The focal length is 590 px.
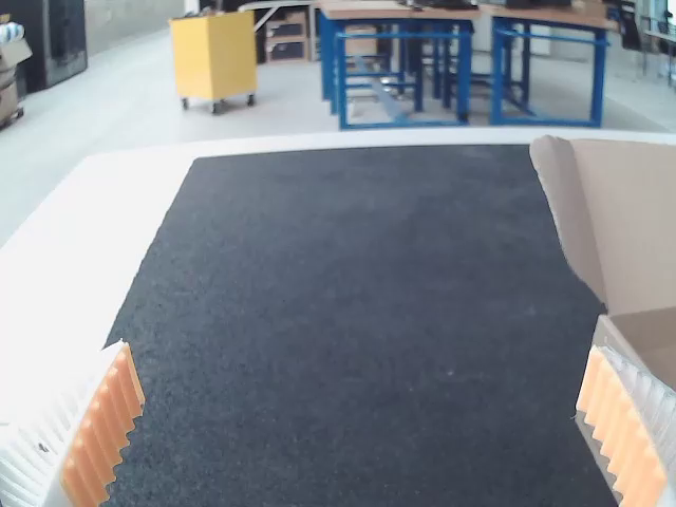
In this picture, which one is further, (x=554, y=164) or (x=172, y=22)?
(x=172, y=22)

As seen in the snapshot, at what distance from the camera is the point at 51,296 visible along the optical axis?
541mm

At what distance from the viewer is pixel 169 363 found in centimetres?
44.3

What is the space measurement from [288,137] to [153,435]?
30.36 inches

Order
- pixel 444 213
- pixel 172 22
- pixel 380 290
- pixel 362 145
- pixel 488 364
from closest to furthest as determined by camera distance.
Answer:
1. pixel 488 364
2. pixel 380 290
3. pixel 444 213
4. pixel 362 145
5. pixel 172 22

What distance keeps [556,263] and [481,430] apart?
0.272m

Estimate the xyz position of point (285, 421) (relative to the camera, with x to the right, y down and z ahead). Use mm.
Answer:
(-54, 108, 386)

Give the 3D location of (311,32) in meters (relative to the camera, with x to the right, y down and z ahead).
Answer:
(-0.757, -3.292, 7.673)

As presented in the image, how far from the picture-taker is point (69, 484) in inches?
3.26

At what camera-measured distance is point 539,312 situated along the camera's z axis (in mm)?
505

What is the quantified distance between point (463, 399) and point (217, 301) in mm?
253

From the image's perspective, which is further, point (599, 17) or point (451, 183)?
point (599, 17)

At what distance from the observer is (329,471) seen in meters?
0.345

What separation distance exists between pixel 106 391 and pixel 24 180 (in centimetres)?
449.3

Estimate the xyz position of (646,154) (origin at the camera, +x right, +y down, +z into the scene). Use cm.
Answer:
(21.1, -8.2, 38.0)

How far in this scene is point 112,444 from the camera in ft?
0.350

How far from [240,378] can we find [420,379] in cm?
13.7

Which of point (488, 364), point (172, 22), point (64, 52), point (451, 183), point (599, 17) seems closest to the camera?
point (488, 364)

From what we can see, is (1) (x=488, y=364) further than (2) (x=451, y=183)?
No

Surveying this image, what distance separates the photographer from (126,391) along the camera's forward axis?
0.119 meters

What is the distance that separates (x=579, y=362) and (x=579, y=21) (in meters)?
3.276

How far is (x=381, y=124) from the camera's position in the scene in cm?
351.9

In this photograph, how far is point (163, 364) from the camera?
441mm
